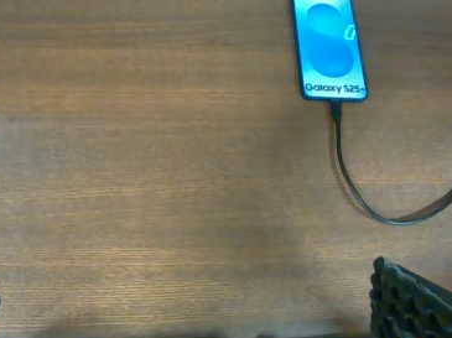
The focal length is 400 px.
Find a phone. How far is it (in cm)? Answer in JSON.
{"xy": [326, 31], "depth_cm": 47.7}
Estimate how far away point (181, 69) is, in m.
0.447
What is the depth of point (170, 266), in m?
0.374
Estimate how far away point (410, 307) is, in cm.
8.1
